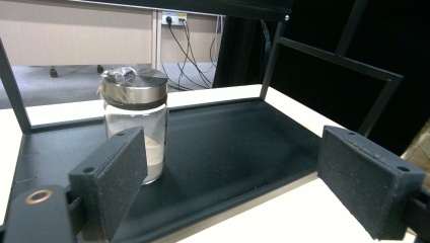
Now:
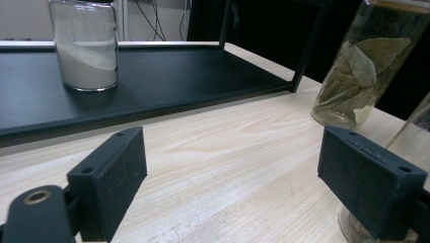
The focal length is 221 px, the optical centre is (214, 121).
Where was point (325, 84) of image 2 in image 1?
hidden
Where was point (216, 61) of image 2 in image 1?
[259, 121]
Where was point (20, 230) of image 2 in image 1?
on the gripper
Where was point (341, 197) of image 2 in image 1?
on the gripper
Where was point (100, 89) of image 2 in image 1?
[148, 182]
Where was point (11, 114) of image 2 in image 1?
hidden
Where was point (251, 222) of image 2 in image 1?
out of view
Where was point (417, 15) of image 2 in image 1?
out of view
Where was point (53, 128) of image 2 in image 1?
out of view
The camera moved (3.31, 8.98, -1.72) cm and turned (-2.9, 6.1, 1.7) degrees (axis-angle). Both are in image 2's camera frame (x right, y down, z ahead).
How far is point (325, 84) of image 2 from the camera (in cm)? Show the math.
Match in image 1: hidden, so can't triangulate
Estimated depth ≈ 27.9 cm
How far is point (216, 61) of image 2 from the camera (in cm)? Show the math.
Match in image 1: (259, 121)
Lens distortion: small
Without the rotation = (259, 121) rotated by (2.9, -6.1, -1.7) degrees = (235, 109)
Disparity in y = 109 − 61 = 48 px
Pixels from centre = 109 − 121 = -12 px
Depth = (focal length × move down − pixels from centre × move ahead) / disparity = (221 × 8.98 − (-12) × (-1.72)) / 48 = (1984.58 − 20.64) / 48 = 1963.94 / 48 = 40.9 cm
